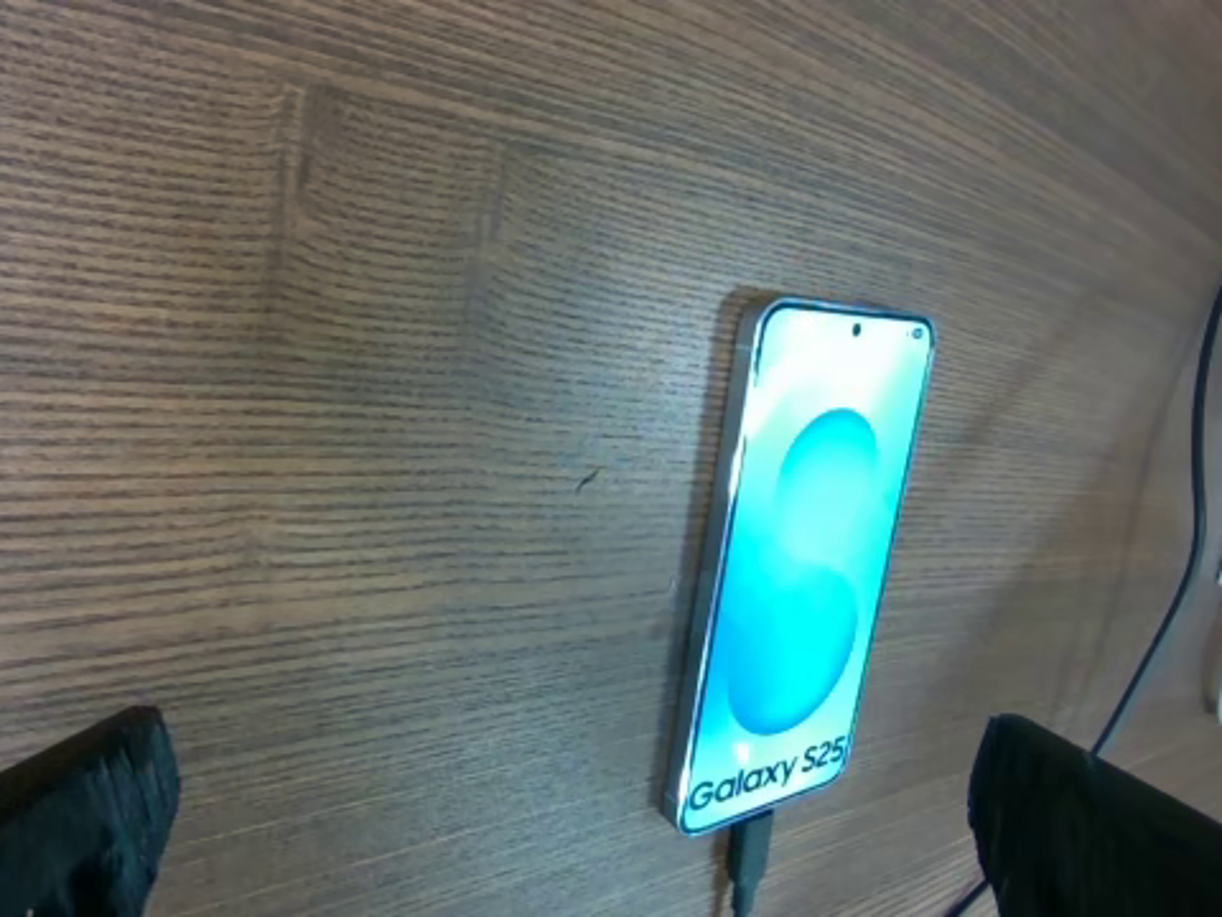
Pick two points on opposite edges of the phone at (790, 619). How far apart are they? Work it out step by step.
Physical size ≈ 14.4 cm
Edges: (760, 810), (841, 307)
Size in the image = √((841 − 760)² + (810 − 307)²) = 509 px
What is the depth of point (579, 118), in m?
0.159
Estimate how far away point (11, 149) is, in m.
0.111
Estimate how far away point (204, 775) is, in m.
0.148
